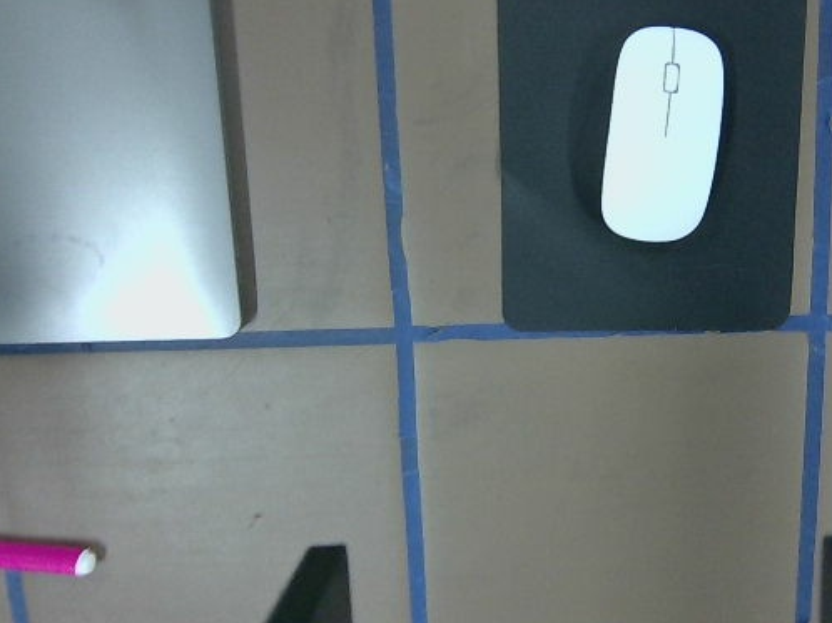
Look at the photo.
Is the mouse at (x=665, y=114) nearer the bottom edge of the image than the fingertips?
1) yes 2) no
2
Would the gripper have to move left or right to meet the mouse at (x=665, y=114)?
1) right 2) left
1
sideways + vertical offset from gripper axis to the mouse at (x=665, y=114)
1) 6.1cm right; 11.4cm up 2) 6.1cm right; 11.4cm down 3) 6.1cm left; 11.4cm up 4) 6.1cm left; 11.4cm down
1
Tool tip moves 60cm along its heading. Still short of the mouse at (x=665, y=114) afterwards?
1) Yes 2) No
2
